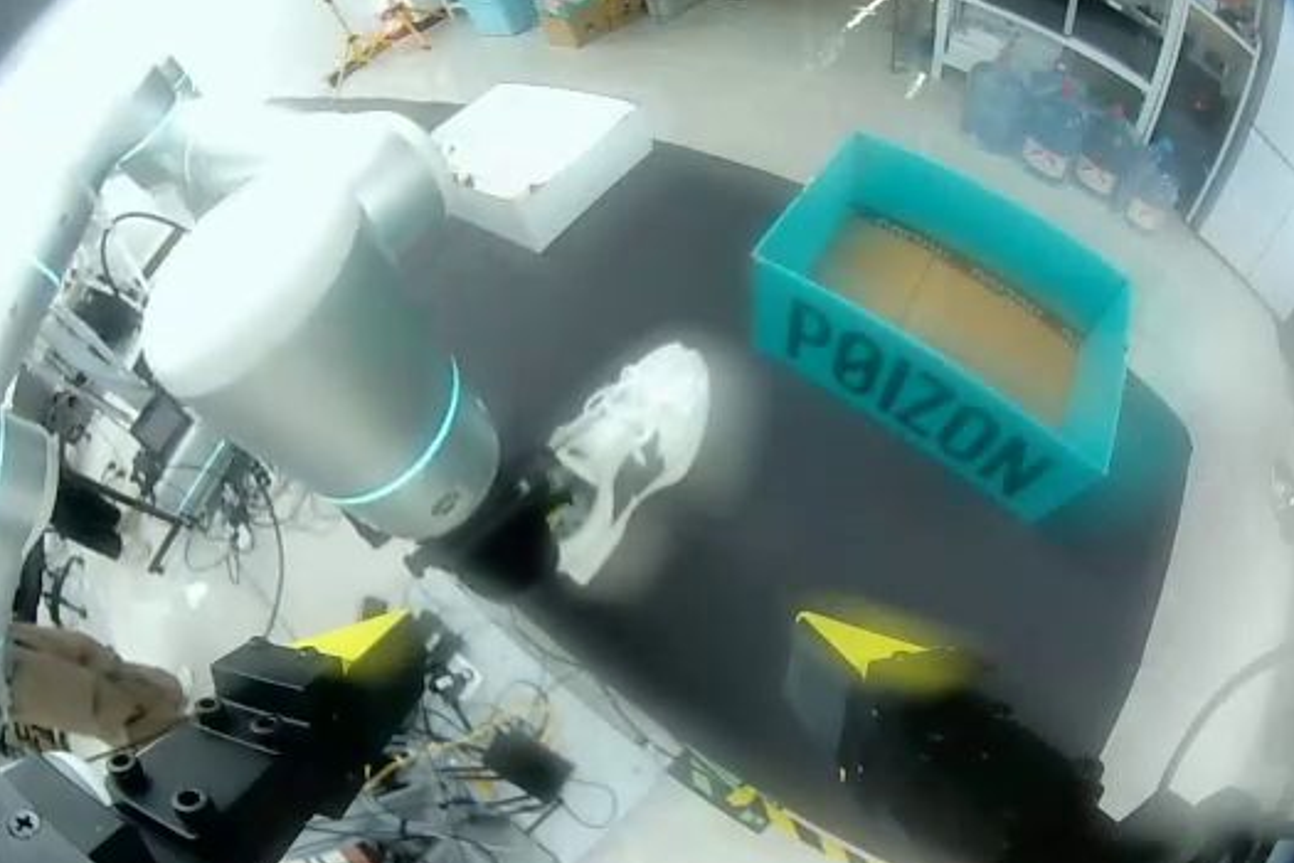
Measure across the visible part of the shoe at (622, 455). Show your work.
Real size ≈ 11.0 cm
Endpoints: (579, 417), (660, 489)
Size in the image = √((660 - 579)² + (489 - 417)²) = 108 px
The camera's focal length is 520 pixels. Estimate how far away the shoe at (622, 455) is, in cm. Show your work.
Depth = focal length · real size / size in the image = 520 · 11.0 / 108 = 53.0 cm
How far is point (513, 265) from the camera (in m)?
0.755
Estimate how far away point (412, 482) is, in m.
0.220
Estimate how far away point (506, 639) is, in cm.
117.2
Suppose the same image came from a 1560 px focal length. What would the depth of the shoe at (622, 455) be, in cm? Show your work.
Depth = focal length · real size / size in the image = 1560 · 11.0 / 108 = 158.9 cm
